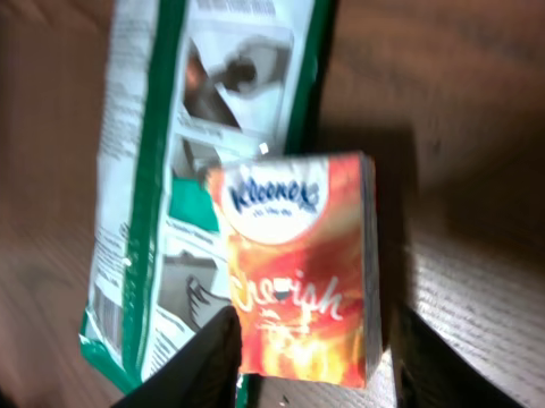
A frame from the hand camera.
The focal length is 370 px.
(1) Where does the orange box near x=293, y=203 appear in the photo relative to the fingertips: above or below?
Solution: Above
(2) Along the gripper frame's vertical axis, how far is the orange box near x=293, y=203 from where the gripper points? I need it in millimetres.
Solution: Up by 24 mm
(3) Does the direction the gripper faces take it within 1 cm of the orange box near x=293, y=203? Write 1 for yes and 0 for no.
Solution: 0
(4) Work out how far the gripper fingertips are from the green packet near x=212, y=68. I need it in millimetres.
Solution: Around 113 mm
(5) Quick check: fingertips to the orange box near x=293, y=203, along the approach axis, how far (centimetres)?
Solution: Around 2.9 cm
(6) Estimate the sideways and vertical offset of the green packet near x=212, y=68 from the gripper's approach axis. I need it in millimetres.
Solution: Left by 40 mm; up by 58 mm
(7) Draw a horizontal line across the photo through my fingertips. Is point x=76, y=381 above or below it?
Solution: Below
